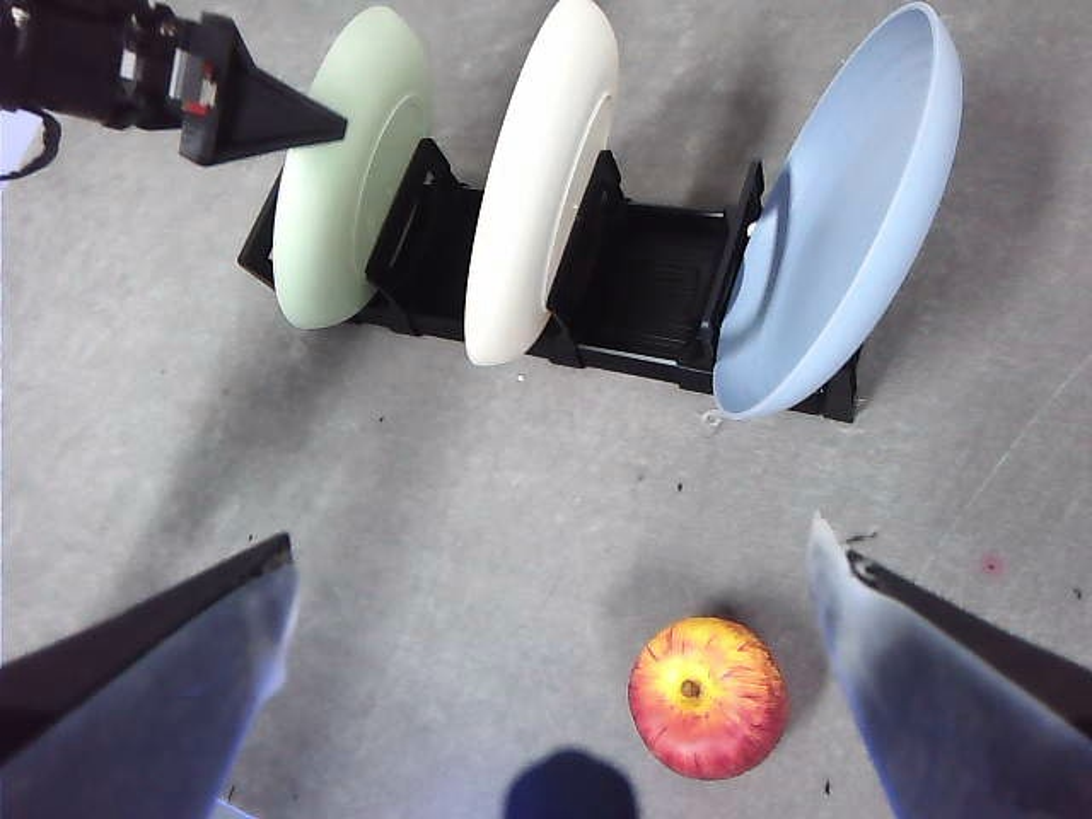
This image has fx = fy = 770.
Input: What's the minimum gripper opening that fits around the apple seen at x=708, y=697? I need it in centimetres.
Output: 7.0 cm
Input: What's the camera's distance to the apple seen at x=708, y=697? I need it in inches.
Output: 13.5 in
